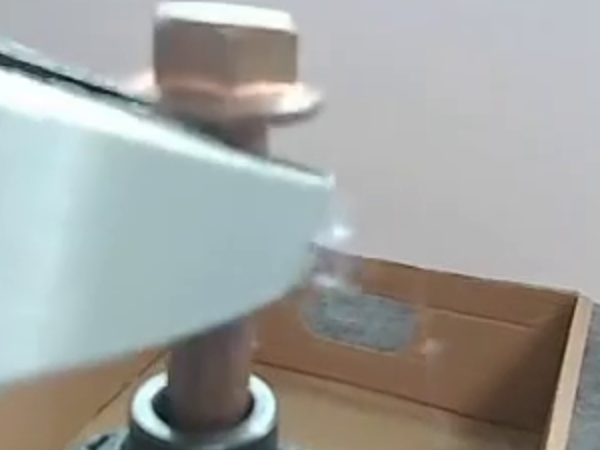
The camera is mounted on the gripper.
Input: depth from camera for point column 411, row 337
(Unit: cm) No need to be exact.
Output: I'd estimate 38 cm.
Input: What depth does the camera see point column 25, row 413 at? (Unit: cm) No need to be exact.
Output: I'd say 33 cm.
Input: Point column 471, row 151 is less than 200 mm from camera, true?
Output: no
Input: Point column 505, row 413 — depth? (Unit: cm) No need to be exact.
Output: Roughly 38 cm from the viewpoint.
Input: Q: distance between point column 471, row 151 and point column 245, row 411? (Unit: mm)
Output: Straight line: 381 mm.
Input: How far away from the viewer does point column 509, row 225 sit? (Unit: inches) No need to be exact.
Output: It's about 19 in away.
